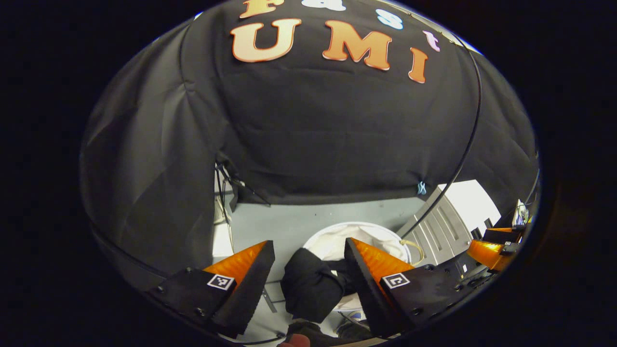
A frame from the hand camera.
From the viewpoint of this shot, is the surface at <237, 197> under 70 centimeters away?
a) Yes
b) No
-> b) No
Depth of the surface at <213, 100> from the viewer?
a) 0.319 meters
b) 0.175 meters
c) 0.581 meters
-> c) 0.581 meters
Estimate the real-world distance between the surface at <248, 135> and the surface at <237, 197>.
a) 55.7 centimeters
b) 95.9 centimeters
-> a) 55.7 centimeters
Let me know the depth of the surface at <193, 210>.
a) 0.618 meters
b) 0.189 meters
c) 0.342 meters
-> a) 0.618 meters
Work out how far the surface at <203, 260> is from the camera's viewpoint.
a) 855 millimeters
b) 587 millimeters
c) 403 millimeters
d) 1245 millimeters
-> b) 587 millimeters
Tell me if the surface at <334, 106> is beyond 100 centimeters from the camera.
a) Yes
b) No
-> b) No
